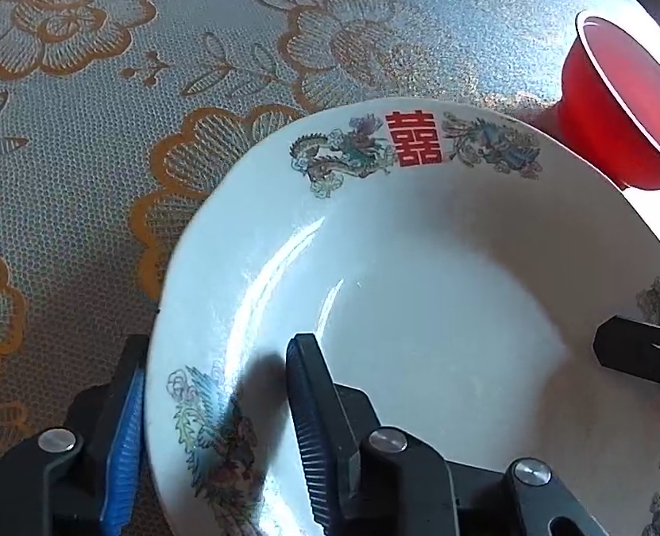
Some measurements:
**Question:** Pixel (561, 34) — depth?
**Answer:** 31.0 cm.

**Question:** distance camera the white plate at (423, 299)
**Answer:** 15.4 cm.

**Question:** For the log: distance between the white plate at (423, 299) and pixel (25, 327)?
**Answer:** 12.4 cm.

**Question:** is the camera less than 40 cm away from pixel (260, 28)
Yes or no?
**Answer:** Yes.

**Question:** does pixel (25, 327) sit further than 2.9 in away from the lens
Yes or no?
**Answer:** Yes.

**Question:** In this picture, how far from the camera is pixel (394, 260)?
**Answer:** 15.4 cm.

